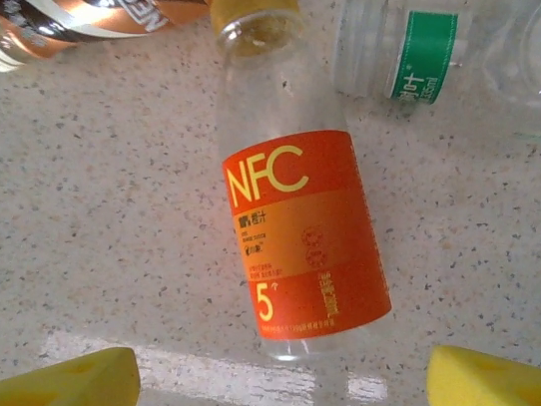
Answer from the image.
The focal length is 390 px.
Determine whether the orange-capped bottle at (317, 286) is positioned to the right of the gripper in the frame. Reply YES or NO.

YES

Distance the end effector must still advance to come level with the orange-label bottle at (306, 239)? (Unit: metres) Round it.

0.06 metres

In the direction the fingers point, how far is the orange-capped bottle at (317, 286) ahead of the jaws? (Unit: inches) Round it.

2 inches

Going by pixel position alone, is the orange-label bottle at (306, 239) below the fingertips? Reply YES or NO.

NO

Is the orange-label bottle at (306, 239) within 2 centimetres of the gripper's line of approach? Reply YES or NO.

YES

